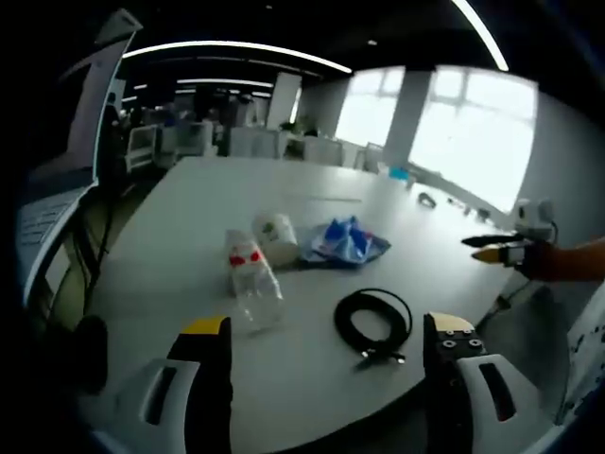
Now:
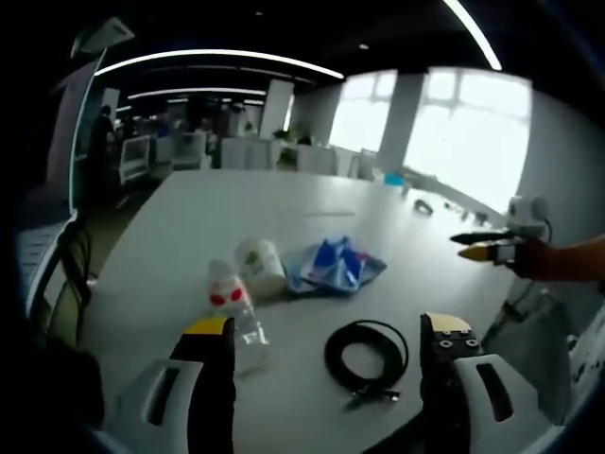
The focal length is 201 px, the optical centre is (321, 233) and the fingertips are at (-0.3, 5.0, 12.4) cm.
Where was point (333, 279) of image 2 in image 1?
[343, 251]
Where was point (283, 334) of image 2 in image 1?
[295, 298]
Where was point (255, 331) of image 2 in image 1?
[272, 288]
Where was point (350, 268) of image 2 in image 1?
[357, 244]
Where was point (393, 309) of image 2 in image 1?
[398, 284]
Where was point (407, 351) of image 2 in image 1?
[411, 319]
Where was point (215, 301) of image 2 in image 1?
[233, 262]
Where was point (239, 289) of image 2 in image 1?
[257, 253]
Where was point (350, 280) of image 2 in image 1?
[357, 254]
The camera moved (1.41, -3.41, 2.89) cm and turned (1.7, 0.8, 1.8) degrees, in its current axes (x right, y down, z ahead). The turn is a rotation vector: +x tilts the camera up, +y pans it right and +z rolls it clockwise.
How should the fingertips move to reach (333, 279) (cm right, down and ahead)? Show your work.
In image 1: (343, 251)
Lens distortion: small
With the camera's turn undone = (343, 251) rotated by (-1.7, -0.8, -1.8) degrees = (341, 256)
Disparity in y = 256 - 279 = -23 px
Pixels from centre = 256 - 233 = 23 px
Depth = (focal length · move down - pixels from centre · move ahead) / disparity = (201 · (-3.41) - 23 · 2.89) / (-23) = (-685.41 - 66.47) / (-23) = -751.88 / (-23) = 32.7 cm
Right of the camera = (x - centre x) · depth / focal length = (333 - 321) · 32.7 / 201 = 2.0 cm
Down from the camera = (y - centre y) · depth / focal length = (279 - 233) · 32.7 / 201 = 7.5 cm
From the fingertips = (right, down, depth) - fingertips = (2.0, 7.5, 32.7) - (-0.3, 5.0, 12.4) = (2.3, 2.5, 20.3) cm
Would the fingertips close on that exact spot? no
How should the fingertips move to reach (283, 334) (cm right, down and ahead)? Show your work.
In image 1: (295, 298)
Lens distortion: too large to triangulate
Depth by eye ≈ 24.5 cm
Right of the camera ≈ -5.2 cm
Down from the camera ≈ 13.7 cm
From the fingertips = (right, down, depth) - fingertips = (-5.2, 13.7, 24.5) - (-0.3, 5.0, 12.4) = (-4.9, 8.7, 12.1) cm
Would the fingertips close on that exact spot? no
